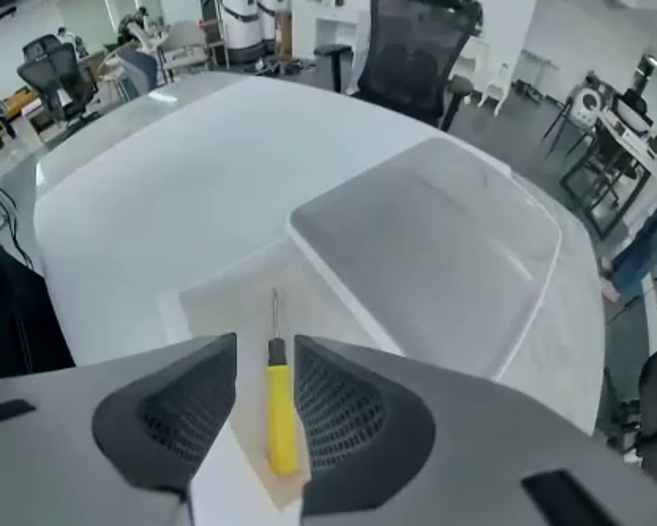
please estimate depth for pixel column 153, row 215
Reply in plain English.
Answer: I'd estimate 26.1 cm.
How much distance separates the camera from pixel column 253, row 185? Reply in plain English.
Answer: Pixel column 253, row 185 sits about 31.2 cm away.
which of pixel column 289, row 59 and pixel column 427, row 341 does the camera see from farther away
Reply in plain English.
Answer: Pixel column 289, row 59, I'd say.
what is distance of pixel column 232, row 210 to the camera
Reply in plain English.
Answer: About 28.5 cm.
